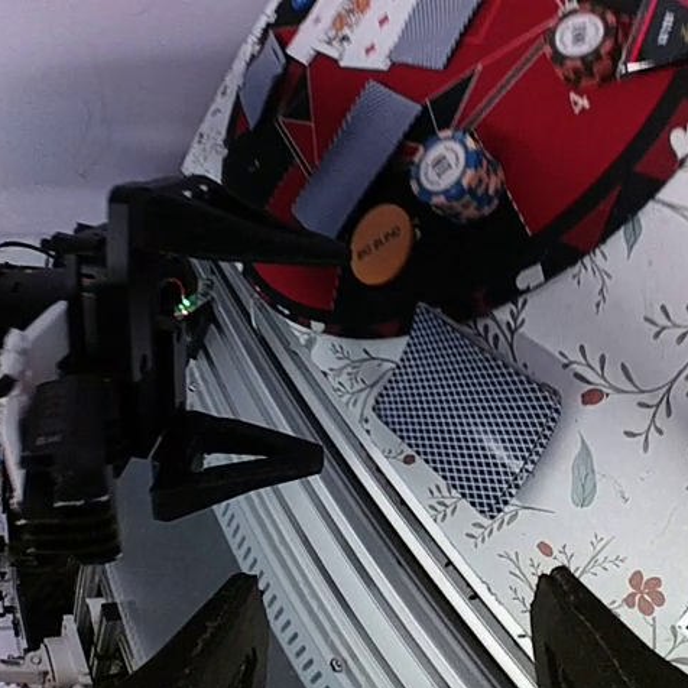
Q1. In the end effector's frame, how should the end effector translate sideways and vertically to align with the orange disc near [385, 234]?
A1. In the tool frame, pointing the fingers straight at the orange disc near [385, 234] calls for a shift of 0.5 cm left and 2.5 cm up.

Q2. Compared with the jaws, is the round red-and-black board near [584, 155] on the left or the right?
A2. Looks like right.

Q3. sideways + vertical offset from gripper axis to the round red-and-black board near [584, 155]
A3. Move the gripper 8.8 cm right and 7.9 cm up.

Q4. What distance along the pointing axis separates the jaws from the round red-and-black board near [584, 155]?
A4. Around 16.0 cm forward.

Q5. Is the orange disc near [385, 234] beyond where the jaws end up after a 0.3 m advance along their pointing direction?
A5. No

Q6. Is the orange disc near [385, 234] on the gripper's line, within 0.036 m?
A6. Yes

